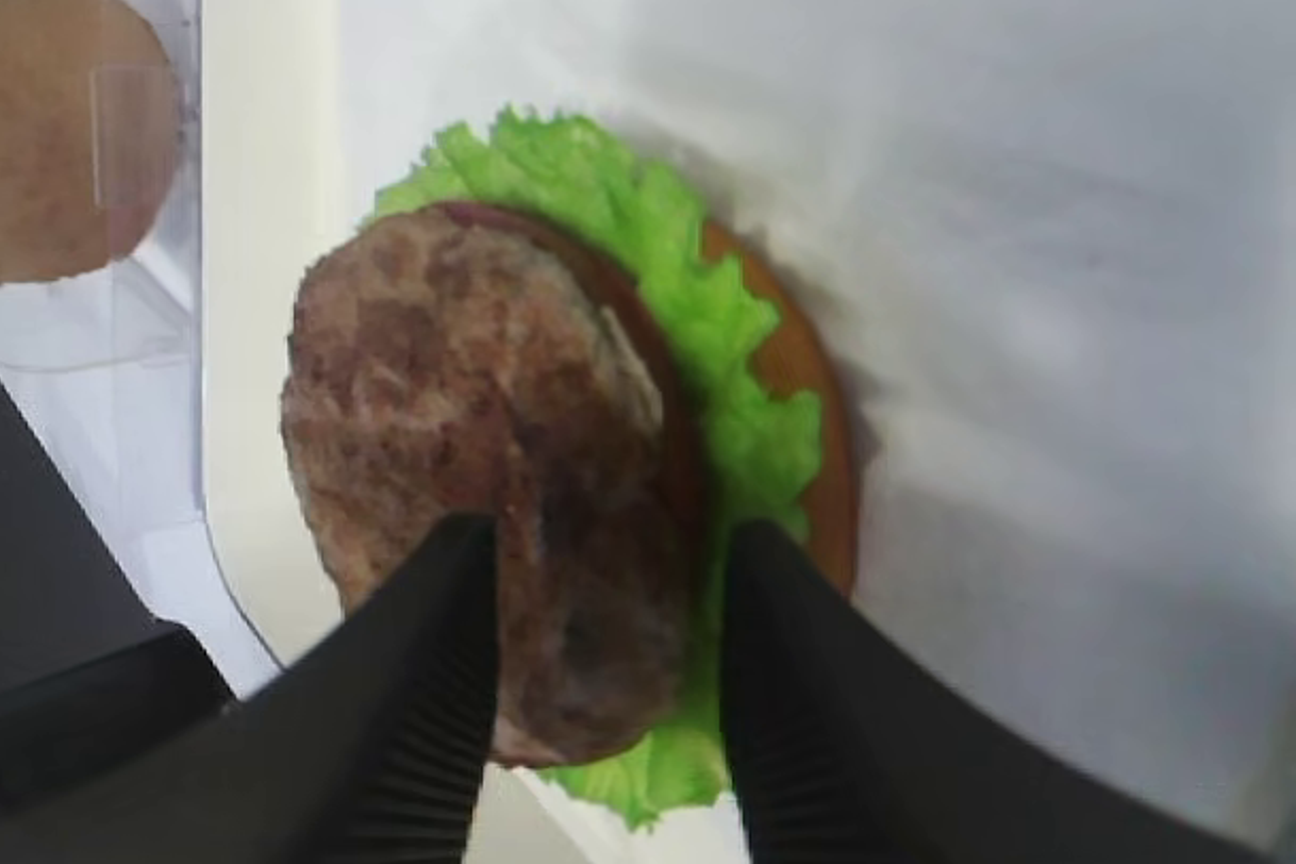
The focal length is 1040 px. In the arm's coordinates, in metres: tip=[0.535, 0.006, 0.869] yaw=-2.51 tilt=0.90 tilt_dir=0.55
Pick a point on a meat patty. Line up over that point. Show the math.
Meat patty: at (477, 375)
Where the gripper would land: (814, 496)
Error right in the image ≈ -0.028 m
Error up in the image ≈ 0.017 m
Image right, in the arm's axes = (cos(yaw), sin(yaw)) = (cos(-2.51), sin(-2.51)) = (-0.807, -0.590)
Image up, in the arm's axes = (-sin(yaw), cos(yaw)) = (0.590, -0.807)
Move = error right × image right + error up × image up = -0.028 × (-0.807, -0.590) + 0.017 × (0.590, -0.807) = (0.033, 0.003) m
Target = tip + move = (0.535, 0.006) + (0.033, 0.003) = (0.568, 0.009) m
Distance to move = √(0.033² + 0.003²) = 0.033 m
Lined up to begin with (within 0.02 m)? 0.033 ≥ 0.02, so no
